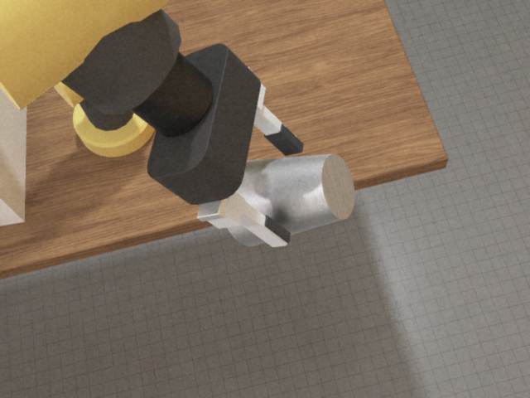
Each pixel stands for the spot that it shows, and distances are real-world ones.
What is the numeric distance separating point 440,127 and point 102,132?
1216 millimetres

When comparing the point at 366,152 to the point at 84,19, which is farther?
the point at 366,152

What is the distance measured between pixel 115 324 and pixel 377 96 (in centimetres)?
107.0

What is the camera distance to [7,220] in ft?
3.013

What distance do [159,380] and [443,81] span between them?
115.6 cm

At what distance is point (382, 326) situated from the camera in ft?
5.510

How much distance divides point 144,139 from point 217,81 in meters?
0.554

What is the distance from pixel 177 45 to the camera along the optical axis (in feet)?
1.221

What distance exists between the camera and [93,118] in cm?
91.5

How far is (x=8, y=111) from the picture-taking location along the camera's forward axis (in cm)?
93.8

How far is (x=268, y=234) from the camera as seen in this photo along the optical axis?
46.7cm

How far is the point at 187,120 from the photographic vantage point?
40.0 cm

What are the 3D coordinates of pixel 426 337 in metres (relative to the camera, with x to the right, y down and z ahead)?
(0.397, 0.340, 1.657)

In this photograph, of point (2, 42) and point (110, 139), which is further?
point (110, 139)

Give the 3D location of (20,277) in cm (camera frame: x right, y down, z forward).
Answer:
(-66.6, 21.3, 183.2)

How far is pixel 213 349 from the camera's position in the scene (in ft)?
5.561

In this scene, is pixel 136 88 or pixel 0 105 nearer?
pixel 136 88
